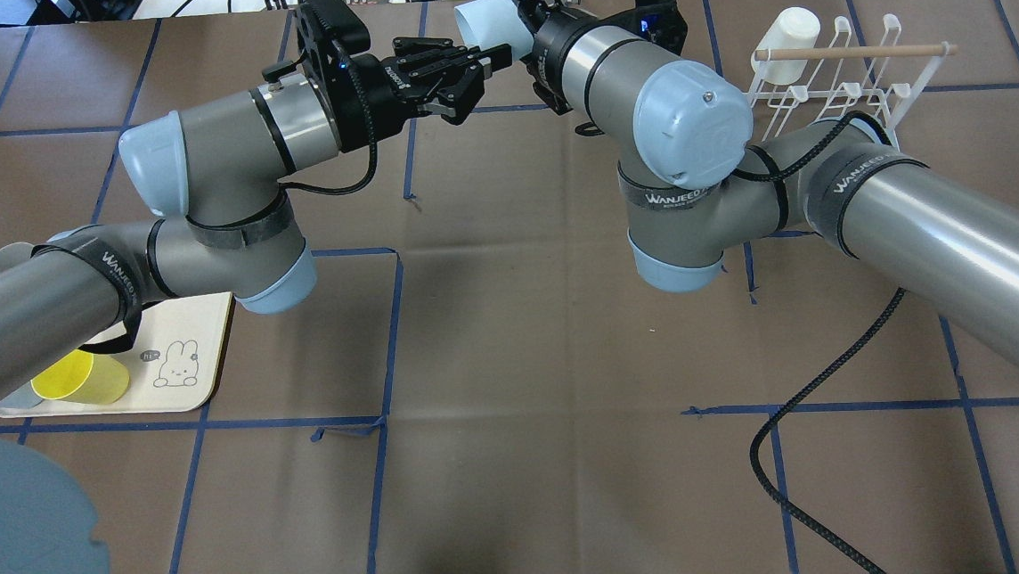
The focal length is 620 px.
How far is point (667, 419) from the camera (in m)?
0.78
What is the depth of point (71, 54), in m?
1.09
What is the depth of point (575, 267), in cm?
86.8
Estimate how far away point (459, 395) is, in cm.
80.3
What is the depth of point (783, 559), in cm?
70.8
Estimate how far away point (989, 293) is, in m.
0.33
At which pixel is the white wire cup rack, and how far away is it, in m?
(893, 64), 0.983 m
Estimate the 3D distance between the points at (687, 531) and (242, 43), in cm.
104.4
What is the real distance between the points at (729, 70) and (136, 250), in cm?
83.4
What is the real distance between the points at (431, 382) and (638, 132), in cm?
51.5
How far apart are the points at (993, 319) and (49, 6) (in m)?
1.58
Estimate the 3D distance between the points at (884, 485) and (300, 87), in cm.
75.6
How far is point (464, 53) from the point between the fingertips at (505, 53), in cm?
4.3
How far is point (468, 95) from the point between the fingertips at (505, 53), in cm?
8.4
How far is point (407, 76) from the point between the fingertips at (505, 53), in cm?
10.4
